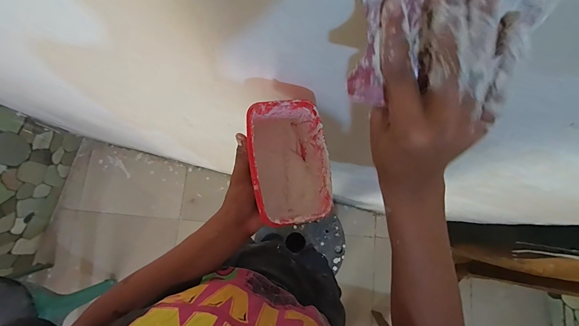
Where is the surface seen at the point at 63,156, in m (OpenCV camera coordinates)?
(-1.313, -0.036, 1.760)

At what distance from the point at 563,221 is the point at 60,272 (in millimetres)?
2298

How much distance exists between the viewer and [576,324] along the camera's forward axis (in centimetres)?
164.9

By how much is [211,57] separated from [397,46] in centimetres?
26.6

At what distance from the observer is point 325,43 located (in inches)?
12.04

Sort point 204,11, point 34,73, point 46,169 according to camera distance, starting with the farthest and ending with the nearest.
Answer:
point 46,169 > point 34,73 > point 204,11

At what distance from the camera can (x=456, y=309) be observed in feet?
1.102

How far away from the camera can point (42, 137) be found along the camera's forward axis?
159.6cm

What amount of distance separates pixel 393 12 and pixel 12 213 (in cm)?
197.7

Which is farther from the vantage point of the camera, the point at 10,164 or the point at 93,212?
the point at 93,212

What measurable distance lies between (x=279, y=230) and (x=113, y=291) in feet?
3.739

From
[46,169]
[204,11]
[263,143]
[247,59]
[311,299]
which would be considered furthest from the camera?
[46,169]

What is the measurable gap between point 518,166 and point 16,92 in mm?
1850

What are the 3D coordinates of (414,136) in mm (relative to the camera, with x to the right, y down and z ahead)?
(87, -18, 210)

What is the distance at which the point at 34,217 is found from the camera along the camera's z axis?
1643mm

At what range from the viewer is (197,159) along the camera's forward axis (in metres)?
1.810

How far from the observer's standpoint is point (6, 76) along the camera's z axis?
4.190 ft

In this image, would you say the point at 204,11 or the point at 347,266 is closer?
the point at 204,11

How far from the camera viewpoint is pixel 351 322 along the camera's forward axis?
58.89 inches

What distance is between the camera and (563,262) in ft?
2.776

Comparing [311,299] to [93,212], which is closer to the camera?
[311,299]

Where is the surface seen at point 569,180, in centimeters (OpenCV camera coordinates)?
(47.5, 3.0, 51.5)

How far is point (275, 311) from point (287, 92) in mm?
295
